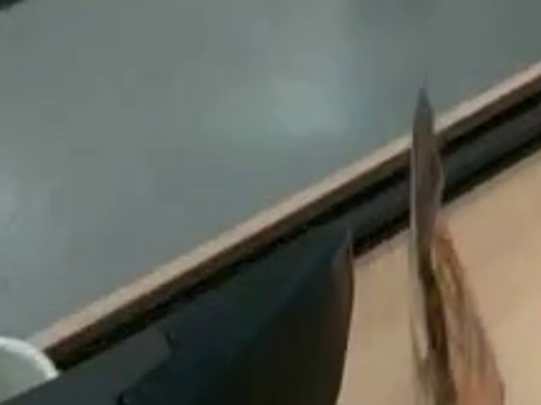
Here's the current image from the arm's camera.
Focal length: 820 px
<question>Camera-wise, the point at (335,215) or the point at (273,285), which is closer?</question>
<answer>That's the point at (273,285).</answer>
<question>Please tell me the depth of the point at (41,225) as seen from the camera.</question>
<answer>I'd say 1398 mm.</answer>
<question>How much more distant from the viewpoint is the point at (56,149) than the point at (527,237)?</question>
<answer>Roughly 1171 mm farther from the camera.</answer>
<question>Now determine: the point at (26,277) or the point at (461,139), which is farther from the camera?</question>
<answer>The point at (26,277) is the more distant one.</answer>
